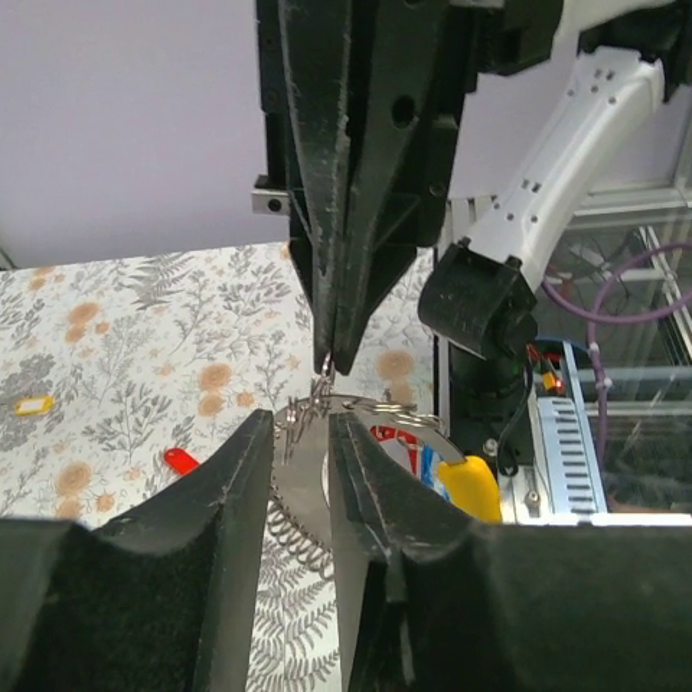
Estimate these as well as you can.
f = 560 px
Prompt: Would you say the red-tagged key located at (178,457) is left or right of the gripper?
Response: left

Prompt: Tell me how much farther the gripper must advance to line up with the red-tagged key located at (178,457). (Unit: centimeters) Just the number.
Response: 19.9

